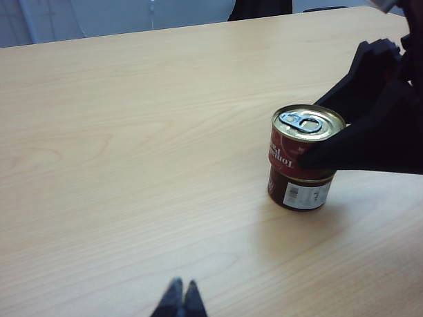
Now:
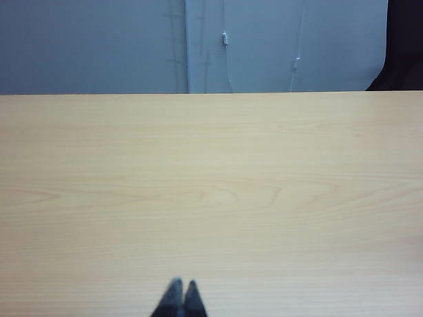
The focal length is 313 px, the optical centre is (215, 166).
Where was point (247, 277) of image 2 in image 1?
[67, 236]
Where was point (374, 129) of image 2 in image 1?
[211, 60]
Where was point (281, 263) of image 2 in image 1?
[108, 211]
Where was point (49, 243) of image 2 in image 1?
out of view
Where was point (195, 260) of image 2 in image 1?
[4, 235]
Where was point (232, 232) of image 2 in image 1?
[52, 193]
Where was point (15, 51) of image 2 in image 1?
out of view
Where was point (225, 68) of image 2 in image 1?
[73, 15]
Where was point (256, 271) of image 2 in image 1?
[78, 227]
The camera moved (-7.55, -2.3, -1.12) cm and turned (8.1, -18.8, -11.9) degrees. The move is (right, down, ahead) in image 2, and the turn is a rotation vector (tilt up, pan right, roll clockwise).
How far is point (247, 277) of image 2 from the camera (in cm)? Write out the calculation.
Same point in image 1: (67, 236)
Lens distortion: small
With the camera's turn undone = (67, 236) rotated by (-8.1, 18.8, 11.9) degrees = (161, 255)
Parallax in x = 161 − 247 = -86 px
Pixels from centre = 161 − 215 = -54 px
Depth = (focal length × move right − pixels from centre × move ahead) / parallax = (313 × (-7.55) − (-54) × (-1.12)) / (-86) = (-2363.15 − 60.48) / (-86) = -2423.63 / (-86) = 28.2 cm
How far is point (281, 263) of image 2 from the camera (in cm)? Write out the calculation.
Same point in image 1: (108, 211)
Lens distortion: small
With the camera's turn undone = (108, 211) rotated by (-8.1, 18.8, 11.9) degrees = (202, 241)
Parallax in x = 202 − 281 = -79 px
Pixels from centre = 202 − 215 = -13 px
Depth = (focal length × move right − pixels from centre × move ahead) / parallax = (313 × (-7.55) − (-13) × (-1.12)) / (-79) = (-2363.15 − 14.56) / (-79) = -2377.71 / (-79) = 30.1 cm
